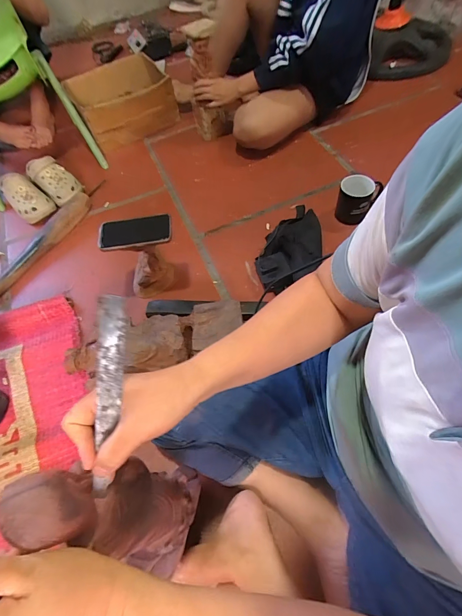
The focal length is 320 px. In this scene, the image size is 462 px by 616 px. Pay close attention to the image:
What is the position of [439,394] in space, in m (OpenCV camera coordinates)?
(0.139, 0.058, 0.215)

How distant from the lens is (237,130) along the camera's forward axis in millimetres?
943

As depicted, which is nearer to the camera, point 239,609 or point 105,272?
point 239,609

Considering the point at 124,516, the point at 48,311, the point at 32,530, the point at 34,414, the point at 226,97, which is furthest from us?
the point at 226,97

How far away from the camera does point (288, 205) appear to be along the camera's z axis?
903 millimetres

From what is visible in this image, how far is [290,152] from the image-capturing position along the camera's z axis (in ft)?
3.306

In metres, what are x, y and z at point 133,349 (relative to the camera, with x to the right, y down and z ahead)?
(-0.193, 0.081, 0.639)

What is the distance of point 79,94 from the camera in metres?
1.099

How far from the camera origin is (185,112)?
1129 mm

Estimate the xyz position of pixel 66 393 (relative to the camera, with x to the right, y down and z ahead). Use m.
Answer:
(-0.353, 0.184, 0.694)

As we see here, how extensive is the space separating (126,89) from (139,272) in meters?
0.752

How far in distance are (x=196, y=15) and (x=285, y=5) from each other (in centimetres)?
104.8

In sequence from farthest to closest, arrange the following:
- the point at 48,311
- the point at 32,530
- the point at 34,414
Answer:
the point at 48,311 > the point at 34,414 > the point at 32,530

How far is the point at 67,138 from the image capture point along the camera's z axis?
1.164 metres

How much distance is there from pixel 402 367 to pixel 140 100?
3.453 feet

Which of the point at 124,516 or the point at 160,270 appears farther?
the point at 160,270

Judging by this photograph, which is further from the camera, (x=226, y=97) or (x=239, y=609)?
(x=226, y=97)

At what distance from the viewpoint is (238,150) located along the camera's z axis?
999 mm

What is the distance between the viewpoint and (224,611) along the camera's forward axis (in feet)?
0.773

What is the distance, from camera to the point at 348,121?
1054mm

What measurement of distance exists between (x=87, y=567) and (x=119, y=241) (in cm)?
52.6

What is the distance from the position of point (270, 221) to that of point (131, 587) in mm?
799

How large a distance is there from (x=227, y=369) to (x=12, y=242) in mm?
937
